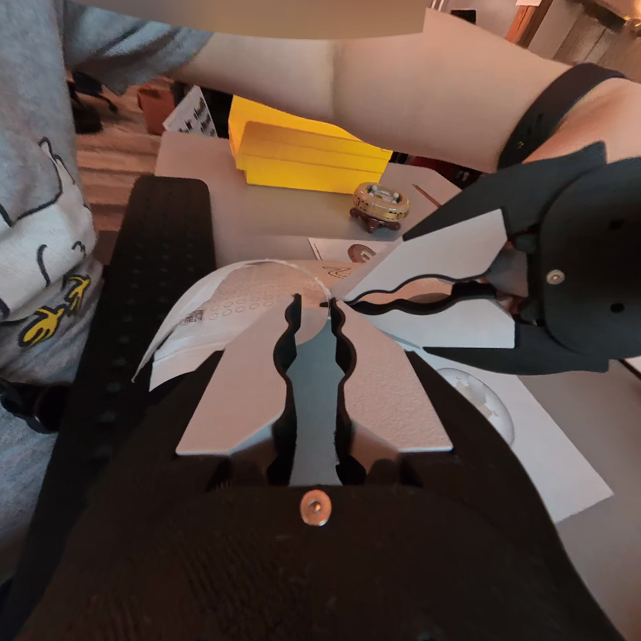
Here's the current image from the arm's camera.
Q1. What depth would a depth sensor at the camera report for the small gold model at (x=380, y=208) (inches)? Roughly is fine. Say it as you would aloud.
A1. seventeen inches

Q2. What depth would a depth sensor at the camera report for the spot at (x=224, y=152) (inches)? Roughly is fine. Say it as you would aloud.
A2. twenty-three inches

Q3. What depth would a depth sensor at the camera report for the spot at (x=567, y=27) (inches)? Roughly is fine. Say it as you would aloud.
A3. one hundred sixty-eight inches

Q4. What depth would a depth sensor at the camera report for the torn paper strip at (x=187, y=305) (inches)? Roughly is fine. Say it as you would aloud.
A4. six inches

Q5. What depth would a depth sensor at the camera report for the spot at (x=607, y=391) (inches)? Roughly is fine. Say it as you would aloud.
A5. twelve inches

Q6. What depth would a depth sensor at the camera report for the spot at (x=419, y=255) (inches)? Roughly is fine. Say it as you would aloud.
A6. five inches

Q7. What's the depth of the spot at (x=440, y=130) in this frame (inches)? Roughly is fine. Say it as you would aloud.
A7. eight inches

